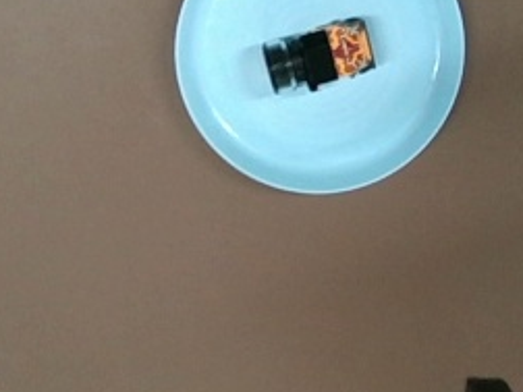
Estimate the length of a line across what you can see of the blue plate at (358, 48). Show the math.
Physical span ~ 18.5 cm
Edge pixels: (177, 48), (463, 48)
Span in the image = 463 - 177 = 286 px
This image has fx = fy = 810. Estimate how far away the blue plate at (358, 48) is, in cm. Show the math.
Distance = focal length * physical span / span in the image = 810 * 18.5 / 286 = 52.4 cm
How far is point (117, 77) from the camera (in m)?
0.536
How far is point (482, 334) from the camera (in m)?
0.577
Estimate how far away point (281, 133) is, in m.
0.541
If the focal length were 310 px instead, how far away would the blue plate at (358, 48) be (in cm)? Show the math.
Distance = focal length * physical span / span in the image = 310 * 18.5 / 286 = 20.1 cm
